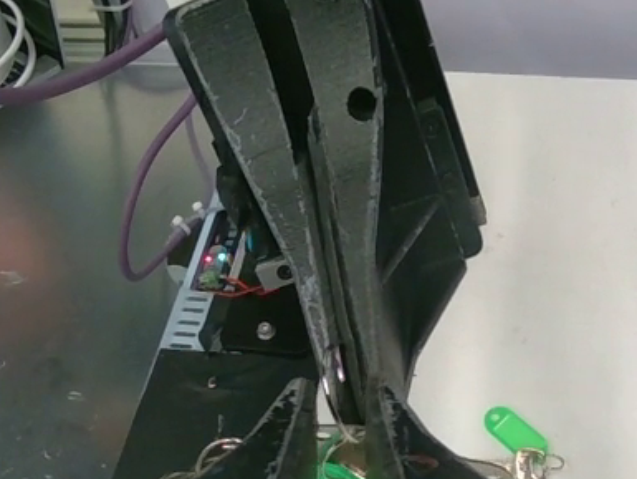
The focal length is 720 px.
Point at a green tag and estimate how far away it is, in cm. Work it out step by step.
Location: (508, 426)
Edge pixels: (488, 411), (533, 448)
Size in pixels = sqrt((533 - 488)^2 + (448 - 411)^2) = 58 px
Actual size: about 3.7 cm
Distance = focal length * actual size / size in pixels = 720 * 3.7 / 58 = 45.9 cm
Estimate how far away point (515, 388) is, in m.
0.500
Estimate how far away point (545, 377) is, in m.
0.503
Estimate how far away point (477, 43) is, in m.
0.766
